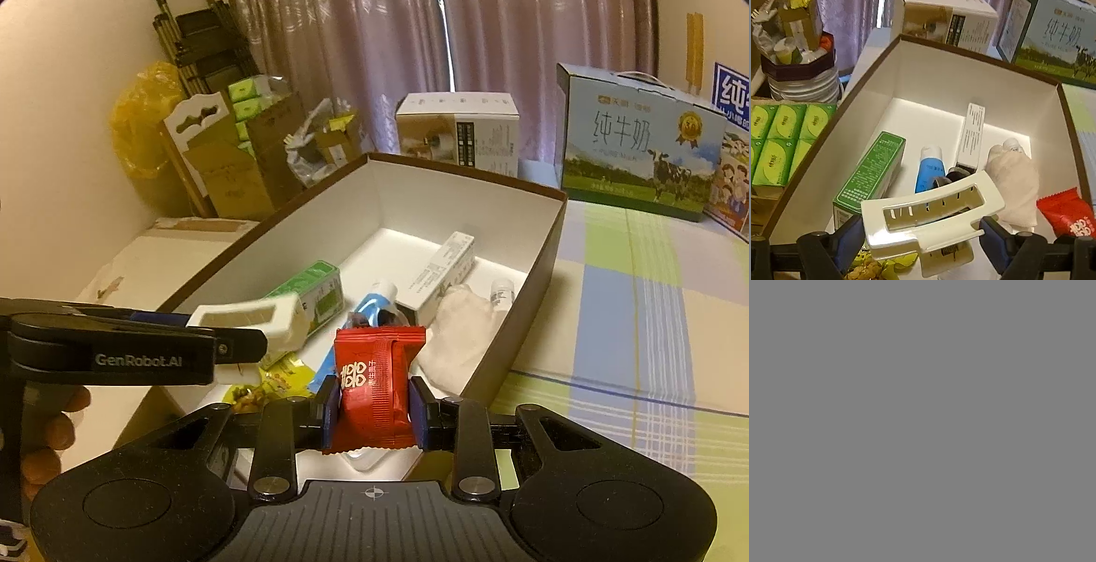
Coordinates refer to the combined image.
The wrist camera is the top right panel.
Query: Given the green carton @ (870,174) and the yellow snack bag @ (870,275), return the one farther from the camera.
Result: green carton
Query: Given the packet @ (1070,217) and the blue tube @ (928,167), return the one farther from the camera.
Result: blue tube
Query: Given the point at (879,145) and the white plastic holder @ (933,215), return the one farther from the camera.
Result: point at (879,145)
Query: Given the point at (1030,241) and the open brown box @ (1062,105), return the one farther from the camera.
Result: open brown box @ (1062,105)
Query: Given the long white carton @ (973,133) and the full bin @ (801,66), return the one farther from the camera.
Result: full bin
